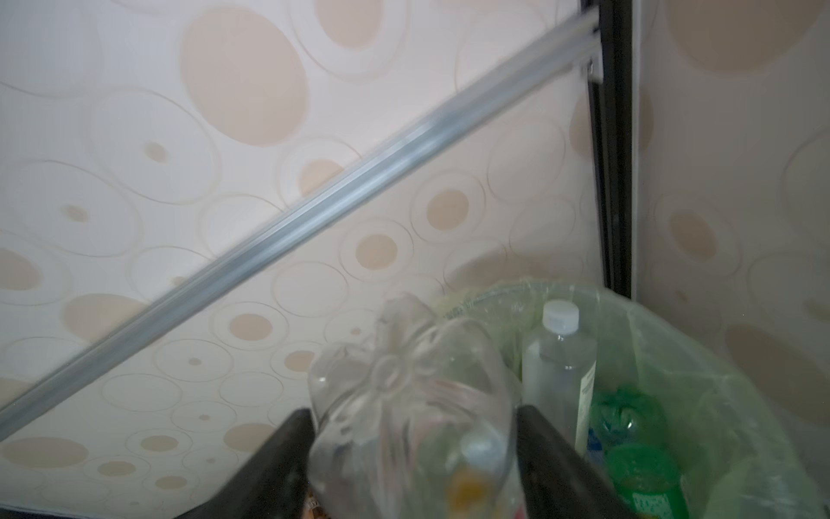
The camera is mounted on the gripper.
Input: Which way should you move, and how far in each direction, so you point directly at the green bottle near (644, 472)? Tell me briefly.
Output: 19.7cm to the right and 17.6cm down, then it's aligned.
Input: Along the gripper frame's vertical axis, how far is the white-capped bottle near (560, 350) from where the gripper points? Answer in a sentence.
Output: The up/down offset of the white-capped bottle near (560, 350) from the tool axis, in the tool frame, is 10.9cm down.
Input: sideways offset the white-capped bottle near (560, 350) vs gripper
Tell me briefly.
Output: About 14.0cm to the right, I think.
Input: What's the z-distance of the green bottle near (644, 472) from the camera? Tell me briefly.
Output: Somewhere near 24.6cm.
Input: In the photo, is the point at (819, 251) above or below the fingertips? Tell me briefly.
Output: In the photo, the point at (819, 251) is above the fingertips.
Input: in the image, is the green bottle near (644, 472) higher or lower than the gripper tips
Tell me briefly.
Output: The green bottle near (644, 472) is lower in the image.
